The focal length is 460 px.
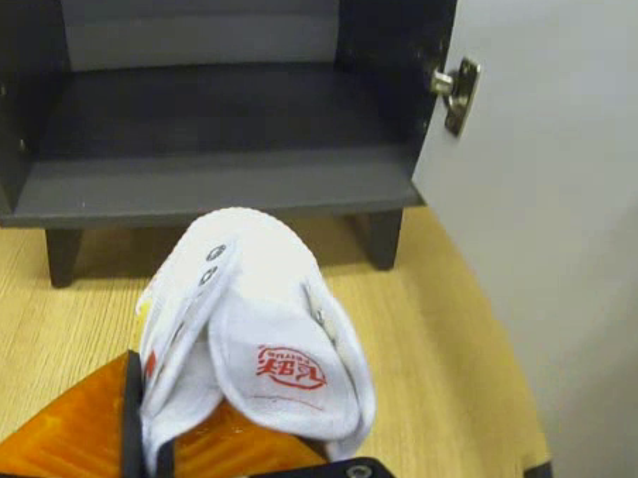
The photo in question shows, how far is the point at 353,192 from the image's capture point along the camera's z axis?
360mm

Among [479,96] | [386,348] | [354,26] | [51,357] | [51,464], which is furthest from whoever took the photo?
[354,26]

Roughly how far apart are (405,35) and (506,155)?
0.178 m

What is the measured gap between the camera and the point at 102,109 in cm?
41.1

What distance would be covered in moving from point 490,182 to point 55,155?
1.121 ft

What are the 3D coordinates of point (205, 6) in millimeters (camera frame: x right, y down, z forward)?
(-114, -309, 463)

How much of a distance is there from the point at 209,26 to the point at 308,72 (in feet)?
0.445

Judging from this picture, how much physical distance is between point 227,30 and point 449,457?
556 millimetres

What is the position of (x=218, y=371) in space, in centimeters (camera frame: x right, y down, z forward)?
(-2.4, 4.1, 11.9)

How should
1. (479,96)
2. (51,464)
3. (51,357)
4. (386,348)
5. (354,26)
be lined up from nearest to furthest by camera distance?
1. (51,464)
2. (479,96)
3. (51,357)
4. (386,348)
5. (354,26)

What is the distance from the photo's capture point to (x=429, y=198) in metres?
0.354

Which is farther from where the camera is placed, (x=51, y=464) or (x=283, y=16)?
(x=283, y=16)

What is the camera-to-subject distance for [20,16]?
277 mm

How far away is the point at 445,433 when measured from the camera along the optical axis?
338 mm

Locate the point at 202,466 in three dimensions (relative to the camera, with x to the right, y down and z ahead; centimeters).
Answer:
(-2.0, 5.8, 8.9)

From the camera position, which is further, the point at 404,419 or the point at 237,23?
the point at 237,23

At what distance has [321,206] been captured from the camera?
347 mm

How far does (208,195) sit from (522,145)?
0.223m

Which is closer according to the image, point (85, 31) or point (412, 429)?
point (412, 429)

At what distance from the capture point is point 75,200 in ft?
1.003

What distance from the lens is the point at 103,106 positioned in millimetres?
416

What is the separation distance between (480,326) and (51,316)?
0.398 meters

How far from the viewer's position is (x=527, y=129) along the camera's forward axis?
24.1 cm
